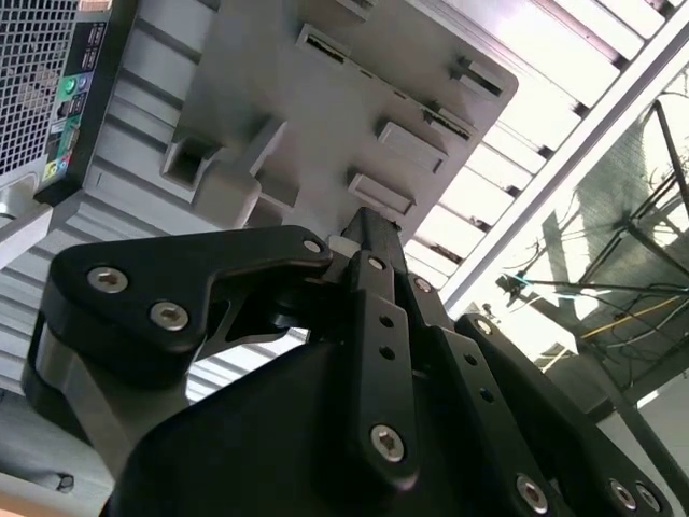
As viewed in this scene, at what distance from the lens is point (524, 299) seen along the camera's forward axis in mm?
1364

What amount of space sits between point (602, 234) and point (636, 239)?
101 mm

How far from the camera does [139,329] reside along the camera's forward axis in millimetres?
69

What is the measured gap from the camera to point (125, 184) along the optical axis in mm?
370

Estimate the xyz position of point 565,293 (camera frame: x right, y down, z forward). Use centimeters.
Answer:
(70.6, 12.1, 134.3)

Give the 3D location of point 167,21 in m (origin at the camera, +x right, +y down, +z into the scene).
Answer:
(-0.128, -0.170, 0.307)

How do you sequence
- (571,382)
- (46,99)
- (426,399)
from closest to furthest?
(426,399) → (46,99) → (571,382)

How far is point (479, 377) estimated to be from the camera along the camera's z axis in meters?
0.092

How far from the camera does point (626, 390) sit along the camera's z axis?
1514 mm

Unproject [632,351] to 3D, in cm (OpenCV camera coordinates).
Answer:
(99.4, 33.1, 144.8)

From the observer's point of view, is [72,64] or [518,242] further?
[518,242]

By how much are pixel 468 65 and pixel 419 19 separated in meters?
0.048

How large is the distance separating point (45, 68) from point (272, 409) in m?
0.285

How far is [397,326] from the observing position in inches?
3.85

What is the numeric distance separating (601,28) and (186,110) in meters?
0.315

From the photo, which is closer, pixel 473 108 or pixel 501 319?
pixel 473 108

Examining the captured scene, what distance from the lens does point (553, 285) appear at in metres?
1.338

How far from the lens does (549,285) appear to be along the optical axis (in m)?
1.336

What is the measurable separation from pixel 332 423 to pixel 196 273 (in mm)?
41

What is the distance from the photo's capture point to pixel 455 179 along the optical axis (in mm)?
361

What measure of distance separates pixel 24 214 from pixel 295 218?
0.200 metres

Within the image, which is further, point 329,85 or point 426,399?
point 329,85

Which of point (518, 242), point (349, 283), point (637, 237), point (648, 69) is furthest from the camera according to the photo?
point (637, 237)
